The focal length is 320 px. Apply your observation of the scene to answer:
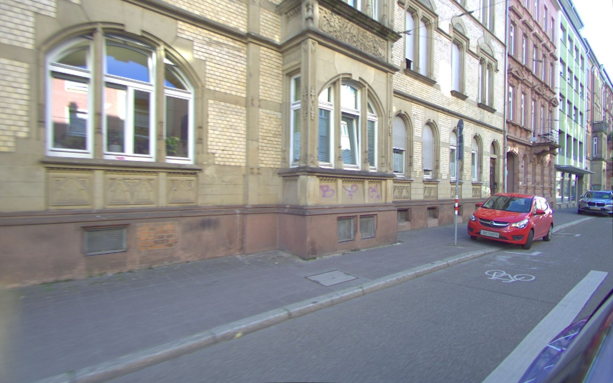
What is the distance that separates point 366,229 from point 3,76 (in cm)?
722

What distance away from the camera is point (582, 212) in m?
20.6

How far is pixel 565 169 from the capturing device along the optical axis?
1043 inches

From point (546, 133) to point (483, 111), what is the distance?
798 centimetres

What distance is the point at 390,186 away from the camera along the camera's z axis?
858 centimetres

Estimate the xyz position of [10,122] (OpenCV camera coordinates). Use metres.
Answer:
(-4.13, -0.89, 4.48)

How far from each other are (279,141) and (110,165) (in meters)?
3.45

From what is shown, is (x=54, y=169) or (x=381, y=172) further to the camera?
(x=381, y=172)

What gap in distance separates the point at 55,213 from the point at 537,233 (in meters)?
11.4

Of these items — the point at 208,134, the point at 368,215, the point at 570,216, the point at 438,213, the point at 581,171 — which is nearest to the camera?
the point at 208,134

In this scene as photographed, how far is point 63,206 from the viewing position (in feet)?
16.1

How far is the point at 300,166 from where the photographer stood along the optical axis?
678cm

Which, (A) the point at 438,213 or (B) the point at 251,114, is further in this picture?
(A) the point at 438,213

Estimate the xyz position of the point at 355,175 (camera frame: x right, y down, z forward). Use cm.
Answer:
(129, -28, 768)

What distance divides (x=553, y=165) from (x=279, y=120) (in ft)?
86.7

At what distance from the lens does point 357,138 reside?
26.8 feet

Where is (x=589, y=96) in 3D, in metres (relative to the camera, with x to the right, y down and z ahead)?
(31.00, -9.49, 34.18)

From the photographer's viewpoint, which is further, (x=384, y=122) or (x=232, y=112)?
(x=384, y=122)

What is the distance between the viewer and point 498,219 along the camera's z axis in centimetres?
890

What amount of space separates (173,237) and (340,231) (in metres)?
3.58

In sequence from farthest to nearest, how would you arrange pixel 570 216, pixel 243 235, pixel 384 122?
pixel 570 216 > pixel 384 122 > pixel 243 235

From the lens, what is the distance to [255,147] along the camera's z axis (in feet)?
22.8

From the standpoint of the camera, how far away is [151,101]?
598cm
